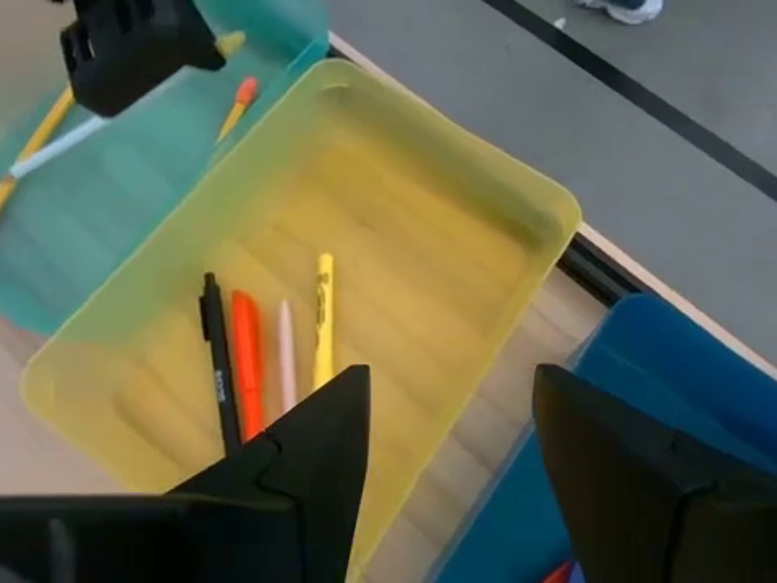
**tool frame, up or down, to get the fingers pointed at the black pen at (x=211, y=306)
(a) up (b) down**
(b)

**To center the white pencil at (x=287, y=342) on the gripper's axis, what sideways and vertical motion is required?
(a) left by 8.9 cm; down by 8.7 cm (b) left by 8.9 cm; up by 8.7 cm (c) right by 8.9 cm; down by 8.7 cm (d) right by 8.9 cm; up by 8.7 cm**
(a)

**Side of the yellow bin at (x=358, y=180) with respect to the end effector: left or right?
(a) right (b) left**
(b)

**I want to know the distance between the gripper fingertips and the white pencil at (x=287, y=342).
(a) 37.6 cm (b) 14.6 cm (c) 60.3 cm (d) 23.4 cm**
(d)

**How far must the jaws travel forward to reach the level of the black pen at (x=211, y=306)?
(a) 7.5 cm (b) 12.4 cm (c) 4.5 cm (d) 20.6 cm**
(d)

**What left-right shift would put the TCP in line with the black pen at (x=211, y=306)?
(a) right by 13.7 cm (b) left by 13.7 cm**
(b)

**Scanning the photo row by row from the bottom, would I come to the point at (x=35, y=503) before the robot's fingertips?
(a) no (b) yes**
(b)

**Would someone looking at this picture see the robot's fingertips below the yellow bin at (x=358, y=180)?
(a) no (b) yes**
(b)

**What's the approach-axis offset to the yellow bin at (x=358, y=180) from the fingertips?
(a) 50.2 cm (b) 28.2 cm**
(b)

